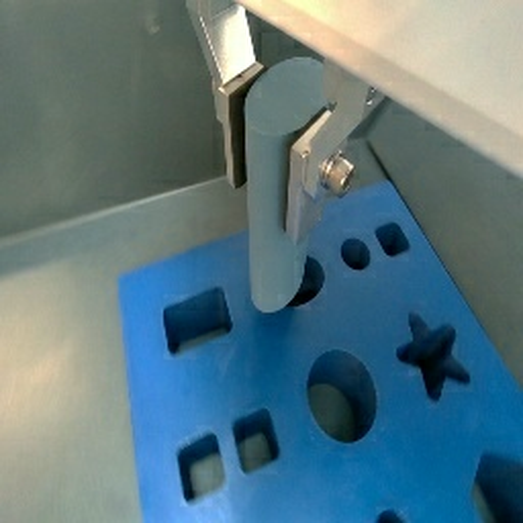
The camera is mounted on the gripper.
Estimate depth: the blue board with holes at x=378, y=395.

Approximately 19.3 centimeters.

